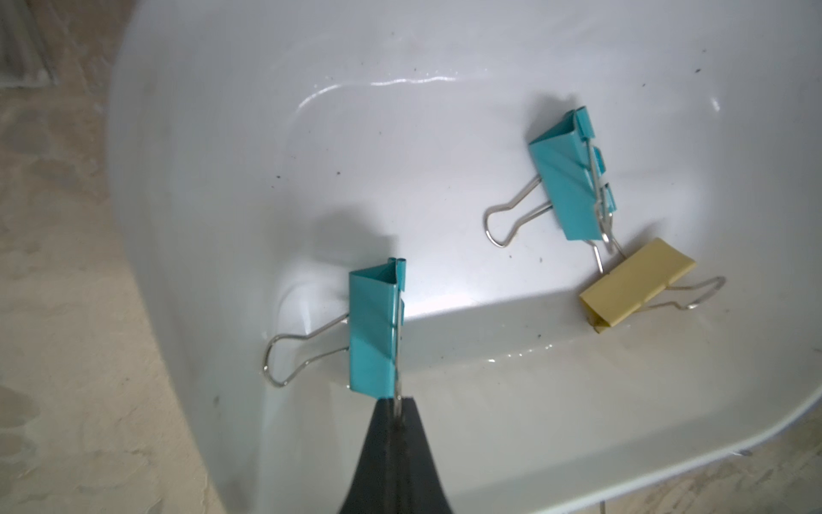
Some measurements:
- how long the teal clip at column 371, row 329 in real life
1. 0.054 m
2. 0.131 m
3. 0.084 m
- 1. 0.054 m
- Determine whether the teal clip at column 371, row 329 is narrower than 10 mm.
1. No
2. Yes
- 1. No
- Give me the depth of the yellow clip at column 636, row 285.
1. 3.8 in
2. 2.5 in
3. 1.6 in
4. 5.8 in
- 4. 5.8 in
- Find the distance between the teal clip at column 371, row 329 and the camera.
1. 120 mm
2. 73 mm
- 1. 120 mm
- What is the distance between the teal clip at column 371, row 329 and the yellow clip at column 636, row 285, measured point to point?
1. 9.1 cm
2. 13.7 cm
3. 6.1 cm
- 2. 13.7 cm
